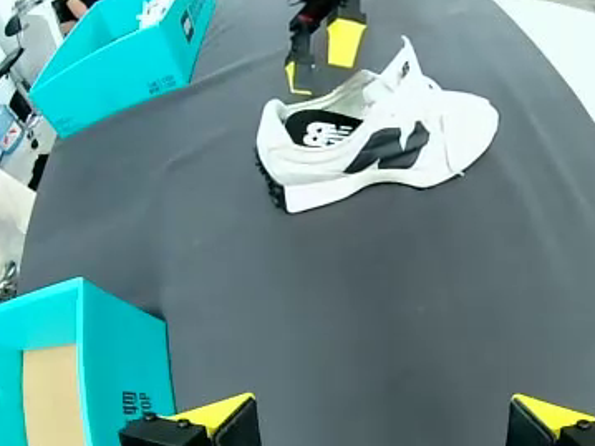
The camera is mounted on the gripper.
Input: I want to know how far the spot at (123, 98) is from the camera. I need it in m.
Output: 0.549 metres
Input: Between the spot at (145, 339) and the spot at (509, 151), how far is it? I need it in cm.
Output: 48.2 centimetres
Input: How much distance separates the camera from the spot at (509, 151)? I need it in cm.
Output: 39.3 centimetres
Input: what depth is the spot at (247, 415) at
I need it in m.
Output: 0.093 metres
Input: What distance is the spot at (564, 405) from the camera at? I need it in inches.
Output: 9.4 inches
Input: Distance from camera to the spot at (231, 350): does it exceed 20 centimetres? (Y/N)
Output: Y
